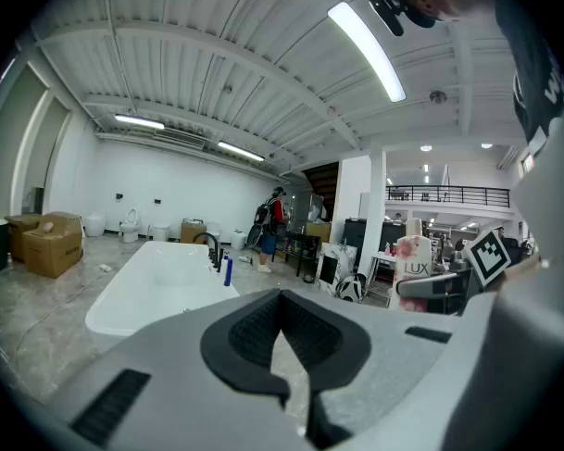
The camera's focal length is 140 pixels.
Q1. In this image, is the person seen at column 274, row 225 over 5.5 m away from the camera? True or false?
A1. false

Q2. In this image, is pixel column 287, row 189 over 7 m away from the camera? True or false?
A2. false

Q3. In this image, is pixel column 387, row 281 over 1 m away from the camera? True or false?
A3. true

Q4. In this image, is pixel column 247, row 289 over 0.8 m away from the camera? True or false?
A4. true

Q5. In this image, is pixel column 249, row 162 over 2 m away from the camera? True or false?
A5. true

